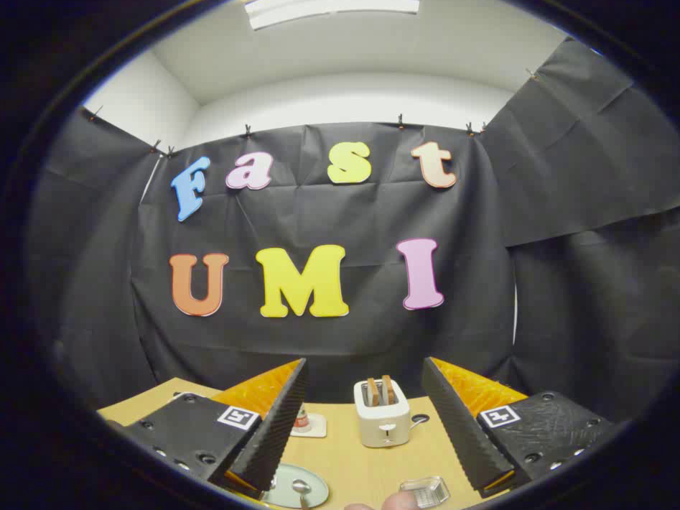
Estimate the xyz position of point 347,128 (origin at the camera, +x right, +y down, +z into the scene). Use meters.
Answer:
(0.014, -0.731, 0.999)

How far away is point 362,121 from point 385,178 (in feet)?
1.397

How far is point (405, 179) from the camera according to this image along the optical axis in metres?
0.918

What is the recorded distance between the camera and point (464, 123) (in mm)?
943

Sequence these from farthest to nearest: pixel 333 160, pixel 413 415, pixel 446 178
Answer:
pixel 333 160
pixel 446 178
pixel 413 415

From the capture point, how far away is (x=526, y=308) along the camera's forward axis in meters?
0.616

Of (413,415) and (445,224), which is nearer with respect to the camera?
(413,415)

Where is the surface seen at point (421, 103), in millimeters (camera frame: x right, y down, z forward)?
(434, -1034, 1005)

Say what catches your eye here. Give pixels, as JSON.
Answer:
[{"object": "spoon", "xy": [301, 489]}]

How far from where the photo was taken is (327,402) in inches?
29.42

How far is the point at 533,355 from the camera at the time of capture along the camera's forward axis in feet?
1.727

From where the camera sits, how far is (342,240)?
2.956 feet

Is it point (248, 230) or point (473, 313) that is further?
point (248, 230)

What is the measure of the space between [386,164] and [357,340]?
852 millimetres

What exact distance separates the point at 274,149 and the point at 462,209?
938mm

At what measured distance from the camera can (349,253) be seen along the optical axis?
0.889 m

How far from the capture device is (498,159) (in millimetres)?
746

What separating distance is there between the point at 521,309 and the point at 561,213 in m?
0.437
